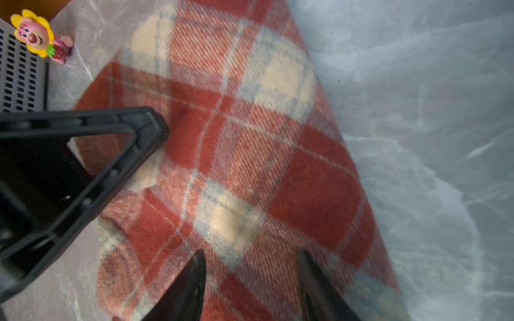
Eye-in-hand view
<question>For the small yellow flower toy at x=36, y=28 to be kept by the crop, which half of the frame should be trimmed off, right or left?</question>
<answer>right</answer>
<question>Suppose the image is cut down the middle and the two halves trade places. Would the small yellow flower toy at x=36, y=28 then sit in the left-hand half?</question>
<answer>no</answer>
